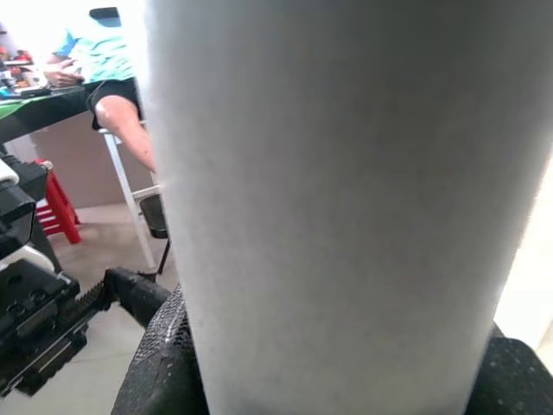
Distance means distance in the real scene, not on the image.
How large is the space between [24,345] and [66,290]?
0.031m

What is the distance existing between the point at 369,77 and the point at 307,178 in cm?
1.4

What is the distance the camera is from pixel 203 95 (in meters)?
0.044

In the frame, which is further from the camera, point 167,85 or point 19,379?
point 19,379

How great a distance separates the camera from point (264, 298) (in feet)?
0.174

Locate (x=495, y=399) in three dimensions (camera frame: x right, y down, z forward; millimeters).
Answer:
(37, 32, 57)

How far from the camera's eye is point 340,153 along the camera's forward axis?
43 millimetres

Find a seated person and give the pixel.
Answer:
(104,87)

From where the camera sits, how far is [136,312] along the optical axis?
0.681 ft

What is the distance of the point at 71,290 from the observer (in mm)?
200

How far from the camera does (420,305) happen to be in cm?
5.2

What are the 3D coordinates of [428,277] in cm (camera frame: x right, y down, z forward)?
(2.3, 1.0, 5.0)

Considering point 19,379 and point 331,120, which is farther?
point 19,379

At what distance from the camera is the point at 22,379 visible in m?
0.179

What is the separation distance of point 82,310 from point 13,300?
0.114 feet

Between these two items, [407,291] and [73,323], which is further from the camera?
[73,323]

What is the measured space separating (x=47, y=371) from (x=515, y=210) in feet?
0.723

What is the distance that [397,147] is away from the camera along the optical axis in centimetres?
4.2
